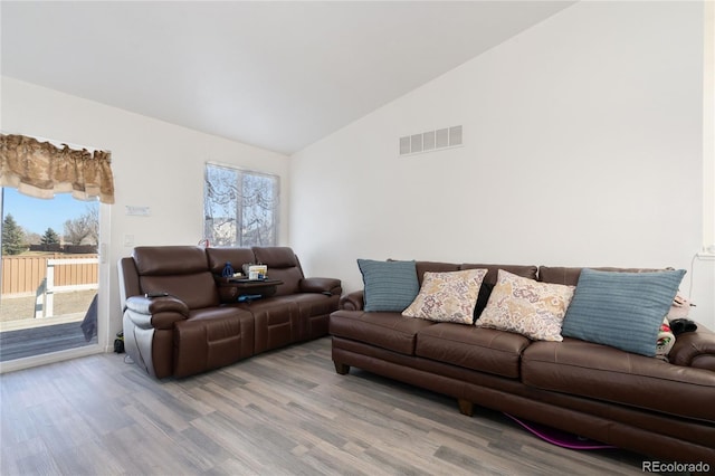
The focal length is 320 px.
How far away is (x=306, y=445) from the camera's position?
5.82 ft

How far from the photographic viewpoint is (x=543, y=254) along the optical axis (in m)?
2.88

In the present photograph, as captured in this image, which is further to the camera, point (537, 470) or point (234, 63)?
point (234, 63)

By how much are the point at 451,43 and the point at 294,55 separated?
146 centimetres

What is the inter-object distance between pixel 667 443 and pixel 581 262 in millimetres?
1480

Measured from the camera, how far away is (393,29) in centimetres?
271

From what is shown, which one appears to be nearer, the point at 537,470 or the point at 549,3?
the point at 537,470

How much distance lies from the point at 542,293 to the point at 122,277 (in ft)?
11.8

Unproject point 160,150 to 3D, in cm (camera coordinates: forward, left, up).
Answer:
(362, 225, 100)

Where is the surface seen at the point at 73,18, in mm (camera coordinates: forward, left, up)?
(2219, 1988, 1535)

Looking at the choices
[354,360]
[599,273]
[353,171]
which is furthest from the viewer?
[353,171]

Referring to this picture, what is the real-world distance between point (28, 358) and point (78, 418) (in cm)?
140

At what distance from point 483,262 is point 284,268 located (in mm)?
2464

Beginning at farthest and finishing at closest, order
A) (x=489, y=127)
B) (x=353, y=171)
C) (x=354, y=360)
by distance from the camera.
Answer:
(x=353, y=171)
(x=489, y=127)
(x=354, y=360)

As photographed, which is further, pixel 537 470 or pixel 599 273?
pixel 599 273

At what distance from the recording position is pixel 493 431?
1921mm

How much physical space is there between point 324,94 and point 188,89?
4.49ft

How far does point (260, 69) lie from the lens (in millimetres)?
2986

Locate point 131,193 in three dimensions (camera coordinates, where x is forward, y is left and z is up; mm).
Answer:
(3393, 2419, 472)

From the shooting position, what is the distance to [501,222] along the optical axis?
311 cm

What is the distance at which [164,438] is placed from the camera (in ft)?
5.97

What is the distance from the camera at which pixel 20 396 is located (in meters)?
2.31

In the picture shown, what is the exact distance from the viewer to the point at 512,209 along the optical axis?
3053 millimetres
